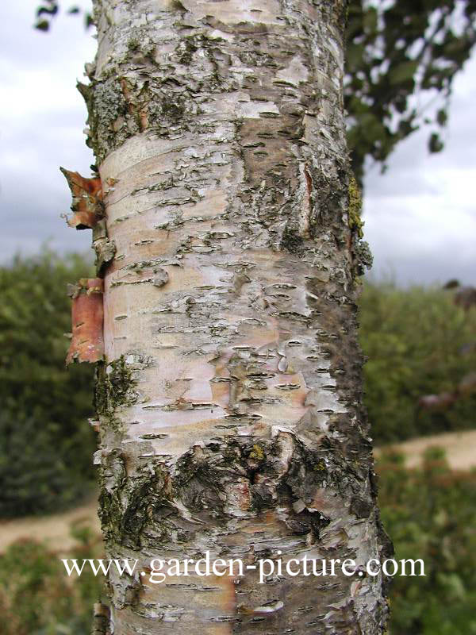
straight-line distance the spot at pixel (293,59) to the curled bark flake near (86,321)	24.2 centimeters
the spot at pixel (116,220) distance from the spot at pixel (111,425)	14.6 centimeters
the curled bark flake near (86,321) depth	69.3 centimeters
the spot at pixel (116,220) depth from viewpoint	67.0 centimeters
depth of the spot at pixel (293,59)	65.6 centimeters
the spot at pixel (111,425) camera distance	65.4 centimeters
